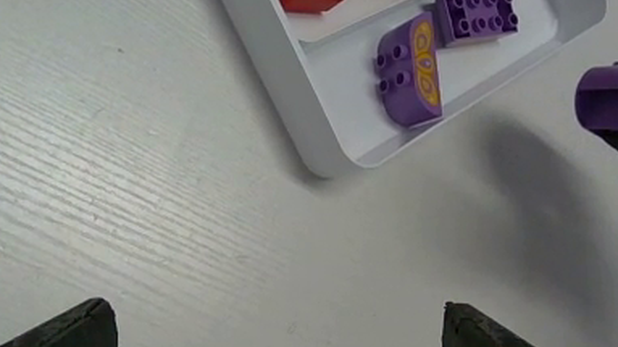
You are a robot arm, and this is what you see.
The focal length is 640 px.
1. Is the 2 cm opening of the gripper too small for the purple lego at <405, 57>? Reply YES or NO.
YES.
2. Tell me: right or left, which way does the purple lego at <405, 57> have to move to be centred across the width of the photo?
Left.
